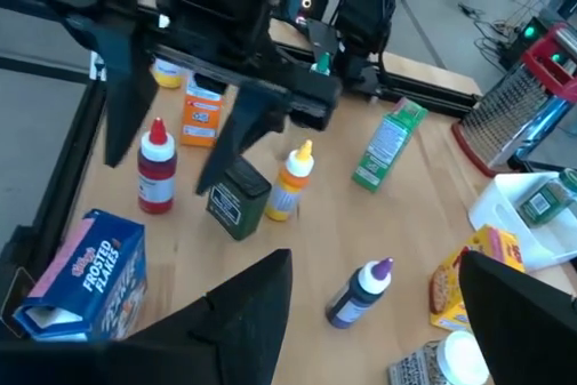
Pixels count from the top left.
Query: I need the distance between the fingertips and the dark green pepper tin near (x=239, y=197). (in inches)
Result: Looks like 11.1 inches.
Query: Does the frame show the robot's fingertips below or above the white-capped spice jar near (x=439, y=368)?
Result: The robot's fingertips appear above the white-capped spice jar near (x=439, y=368) in the frame.
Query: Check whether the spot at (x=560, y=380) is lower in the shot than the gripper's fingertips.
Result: Yes.
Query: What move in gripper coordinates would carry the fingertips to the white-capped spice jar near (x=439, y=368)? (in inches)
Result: Move the gripper 2.7 inches right, 7.2 inches down and 5.8 inches forward.
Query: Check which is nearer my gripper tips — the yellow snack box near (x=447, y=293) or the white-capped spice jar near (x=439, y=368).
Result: It's the white-capped spice jar.
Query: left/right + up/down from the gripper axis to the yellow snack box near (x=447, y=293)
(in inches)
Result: The sideways and vertical offset from the gripper's axis to the yellow snack box near (x=447, y=293) is 4.2 inches right and 7.5 inches down.
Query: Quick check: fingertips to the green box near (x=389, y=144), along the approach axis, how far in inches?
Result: Still 14.9 inches.
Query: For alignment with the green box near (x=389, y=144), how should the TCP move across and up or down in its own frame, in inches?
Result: The alignment correction needed for the green box near (x=389, y=144) in the gripper frame is 1.8 inches right and 1.6 inches down.
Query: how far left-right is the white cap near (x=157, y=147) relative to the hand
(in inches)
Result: 7.1 inches left, more or less.
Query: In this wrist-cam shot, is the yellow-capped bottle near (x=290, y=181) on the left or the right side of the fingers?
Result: For the yellow-capped bottle near (x=290, y=181), it's left.
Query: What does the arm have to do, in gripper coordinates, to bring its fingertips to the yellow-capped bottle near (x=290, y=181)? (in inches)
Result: In the end effector's own frame, reaching the yellow-capped bottle near (x=290, y=181) takes a move of 2.7 inches left, 2.4 inches down and 11.2 inches forward.
